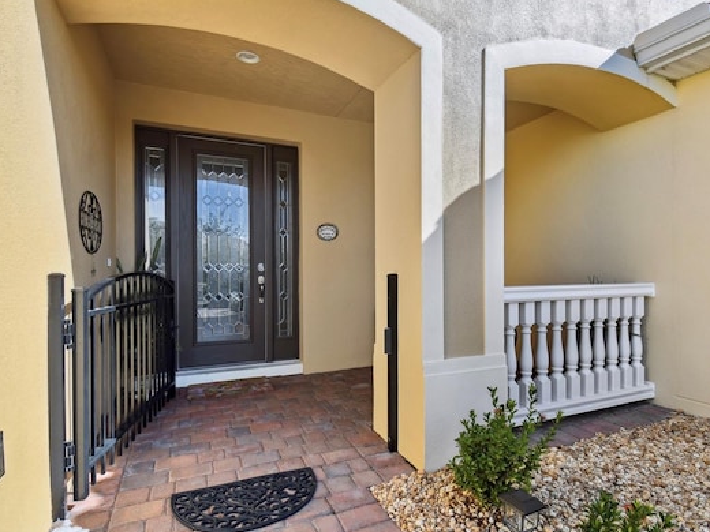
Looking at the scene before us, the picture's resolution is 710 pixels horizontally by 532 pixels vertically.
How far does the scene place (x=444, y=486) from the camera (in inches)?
88.8

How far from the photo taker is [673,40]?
286 cm

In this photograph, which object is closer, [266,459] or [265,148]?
[266,459]

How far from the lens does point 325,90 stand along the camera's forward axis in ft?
13.7

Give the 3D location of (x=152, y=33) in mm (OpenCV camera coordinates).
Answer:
(-1552, -1794, 3219)

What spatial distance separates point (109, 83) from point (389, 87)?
107 inches

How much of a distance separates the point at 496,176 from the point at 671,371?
7.99 ft

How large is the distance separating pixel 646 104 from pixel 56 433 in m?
4.65

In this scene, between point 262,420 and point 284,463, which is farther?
point 262,420

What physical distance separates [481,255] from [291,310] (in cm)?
281

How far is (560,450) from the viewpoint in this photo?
2.63 m

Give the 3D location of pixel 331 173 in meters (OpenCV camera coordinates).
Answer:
(-0.27, -1.11, 4.90)

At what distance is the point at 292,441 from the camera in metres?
2.89

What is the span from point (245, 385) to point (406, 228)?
2.66 m

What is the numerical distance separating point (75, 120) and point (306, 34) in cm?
155

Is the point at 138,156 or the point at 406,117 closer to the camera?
the point at 406,117

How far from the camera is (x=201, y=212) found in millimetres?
4530

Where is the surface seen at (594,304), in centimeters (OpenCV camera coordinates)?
(203, 33, 333)

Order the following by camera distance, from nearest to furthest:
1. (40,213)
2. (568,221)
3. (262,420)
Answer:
(40,213), (262,420), (568,221)

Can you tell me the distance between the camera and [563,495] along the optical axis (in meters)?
2.13

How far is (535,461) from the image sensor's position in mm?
1961

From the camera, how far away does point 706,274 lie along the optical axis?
3091 millimetres

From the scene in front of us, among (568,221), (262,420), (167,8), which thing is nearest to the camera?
(167,8)
